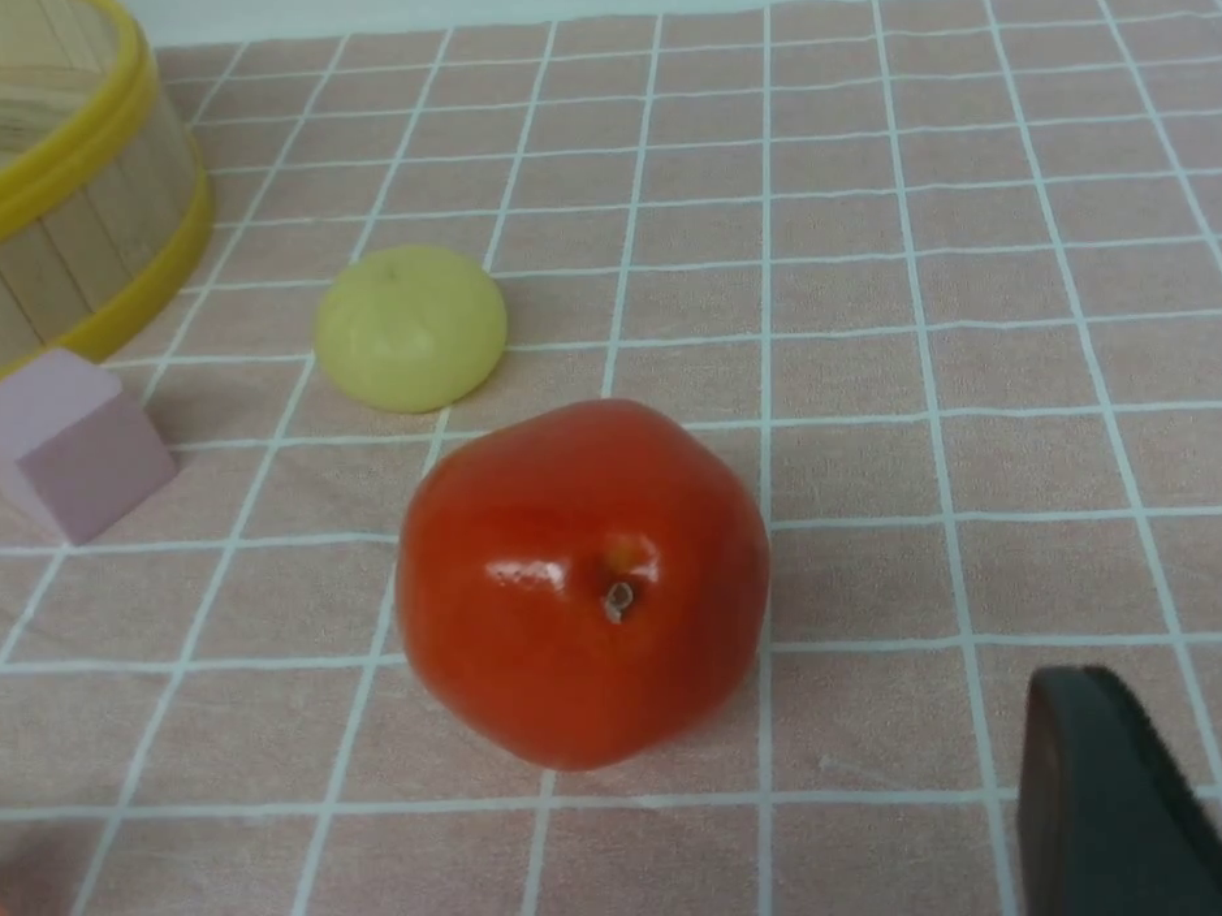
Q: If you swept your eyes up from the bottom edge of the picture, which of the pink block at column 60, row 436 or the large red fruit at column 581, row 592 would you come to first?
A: The large red fruit.
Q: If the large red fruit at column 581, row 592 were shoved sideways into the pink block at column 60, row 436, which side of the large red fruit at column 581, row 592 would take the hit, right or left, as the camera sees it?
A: Left.
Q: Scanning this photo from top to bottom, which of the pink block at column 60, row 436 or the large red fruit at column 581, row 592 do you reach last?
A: The large red fruit.
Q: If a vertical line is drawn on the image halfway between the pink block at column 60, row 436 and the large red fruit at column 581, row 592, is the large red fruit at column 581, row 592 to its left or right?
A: Right.
